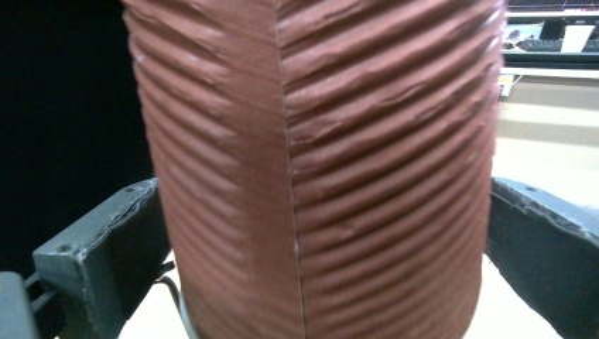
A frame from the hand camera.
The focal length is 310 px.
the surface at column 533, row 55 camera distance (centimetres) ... 82
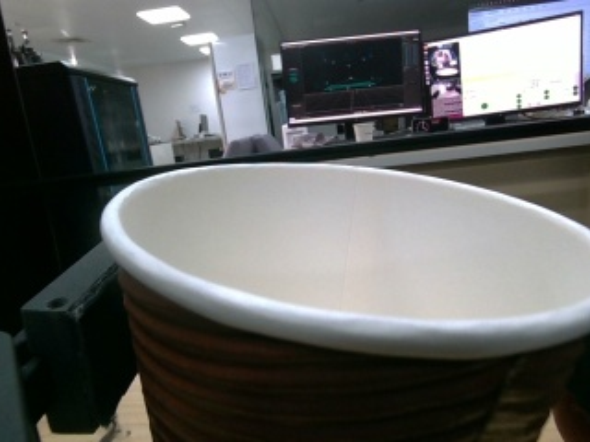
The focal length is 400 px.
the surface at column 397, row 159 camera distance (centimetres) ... 141
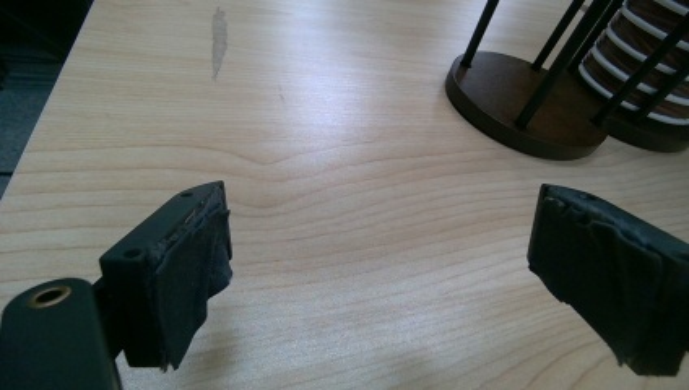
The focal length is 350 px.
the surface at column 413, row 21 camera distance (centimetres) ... 31
